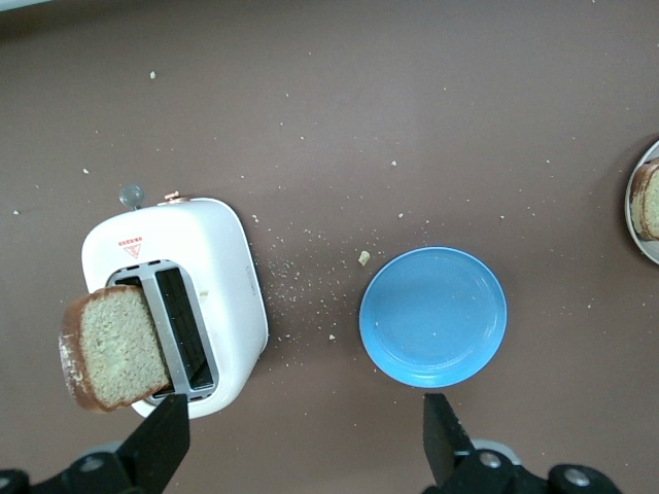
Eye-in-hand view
<question>Sideways move to line up with the toaster at pixel (211, 268), please. (Unit: inches)</question>
<answer>4.3 inches left</answer>
<question>How far past the fingertips, in the pointing direction, is the toaster at pixel (211, 268) in inches?</question>
<answer>~9.1 inches</answer>
